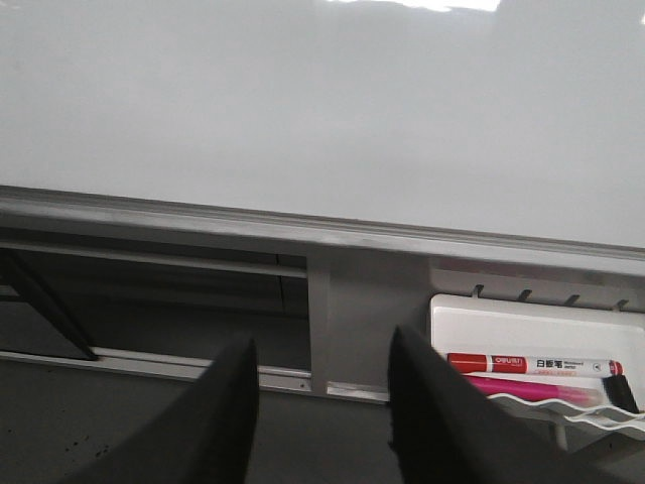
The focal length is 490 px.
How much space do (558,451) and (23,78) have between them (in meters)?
0.34

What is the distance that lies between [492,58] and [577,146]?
2.80 inches

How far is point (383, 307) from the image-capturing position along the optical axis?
0.46 metres

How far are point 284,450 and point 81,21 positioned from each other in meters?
0.91

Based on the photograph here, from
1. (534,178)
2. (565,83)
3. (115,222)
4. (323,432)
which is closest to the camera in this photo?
(565,83)

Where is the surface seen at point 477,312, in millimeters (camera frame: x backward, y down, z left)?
(-444, 72, -135)

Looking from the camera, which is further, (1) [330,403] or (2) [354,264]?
(1) [330,403]

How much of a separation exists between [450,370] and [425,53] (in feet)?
0.70

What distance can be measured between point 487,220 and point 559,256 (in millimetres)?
52

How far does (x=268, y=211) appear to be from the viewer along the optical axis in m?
0.32

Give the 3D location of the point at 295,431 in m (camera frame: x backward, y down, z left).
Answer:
(-1.017, 0.409, 0.063)

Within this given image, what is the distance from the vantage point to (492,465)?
64 mm

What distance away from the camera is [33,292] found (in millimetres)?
524

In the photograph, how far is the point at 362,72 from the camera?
0.27 meters

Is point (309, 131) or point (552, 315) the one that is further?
point (552, 315)

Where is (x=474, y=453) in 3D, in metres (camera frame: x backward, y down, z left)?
(-0.067, 0.030, -0.020)

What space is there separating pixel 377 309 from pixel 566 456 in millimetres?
404

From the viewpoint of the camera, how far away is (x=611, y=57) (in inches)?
10.06

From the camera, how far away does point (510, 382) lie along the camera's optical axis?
0.41m

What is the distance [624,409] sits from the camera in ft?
1.31

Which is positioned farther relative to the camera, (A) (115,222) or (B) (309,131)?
(A) (115,222)

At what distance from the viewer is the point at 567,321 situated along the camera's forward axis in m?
0.44

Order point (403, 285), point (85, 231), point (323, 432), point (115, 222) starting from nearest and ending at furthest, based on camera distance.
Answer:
point (115, 222)
point (85, 231)
point (403, 285)
point (323, 432)
